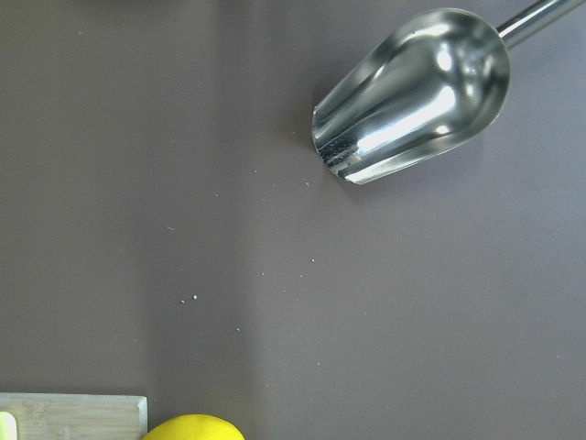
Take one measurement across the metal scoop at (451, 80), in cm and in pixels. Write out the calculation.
True span ≈ 9.5 cm
Edges: (403, 26), (490, 123)
Span in the image = sqrt((490 - 403)^2 + (123 - 26)^2) = 130 px
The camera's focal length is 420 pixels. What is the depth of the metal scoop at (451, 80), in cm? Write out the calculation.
Distance from the camera = focal length * true span / span in the image = 420 * 9.5 / 130 = 30.7 cm
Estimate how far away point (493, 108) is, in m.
0.308
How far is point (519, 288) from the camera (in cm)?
34.8
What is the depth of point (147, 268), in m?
0.353
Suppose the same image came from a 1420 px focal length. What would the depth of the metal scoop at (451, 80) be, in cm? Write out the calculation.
Distance from the camera = focal length * true span / span in the image = 1420 * 9.5 / 130 = 103.8 cm
